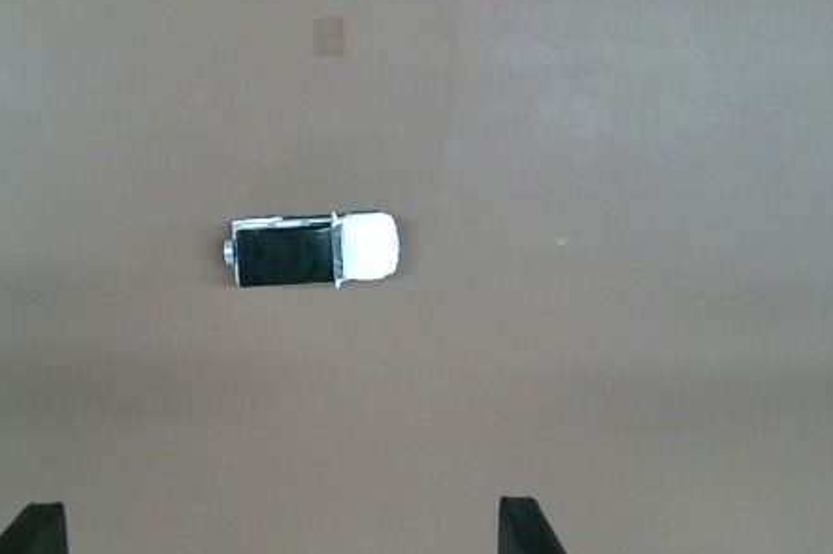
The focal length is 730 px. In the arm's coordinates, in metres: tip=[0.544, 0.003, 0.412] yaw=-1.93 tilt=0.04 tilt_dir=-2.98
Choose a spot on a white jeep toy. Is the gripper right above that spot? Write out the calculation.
White jeep toy: pixel (313, 251)
Spot straight below the gripper: (309, 260)
Error right in the picture ≈ 0.003 m
Error up in the picture ≈ 0.006 m
Picture right, in the arm's axes = (cos(yaw), sin(yaw)) = (cos(-1.93), sin(-1.93)) = (-0.352, -0.936)
Picture up, in the arm's axes = (-sin(yaw), cos(yaw)) = (0.936, -0.352)
Move = error right × picture right + error up × picture up = 0.003 × (-0.352, -0.936) + 0.006 × (0.936, -0.352) = (0.005, -0.005) m
New position = tip + move = (0.544, 0.003) + (0.005, -0.005) = (0.549, -0.002) m
Distance to move = √(0.005² + (-0.005)²) = 0.007 m
Lined up (within 0.02 m)? 0.007 < 0.02, so yes
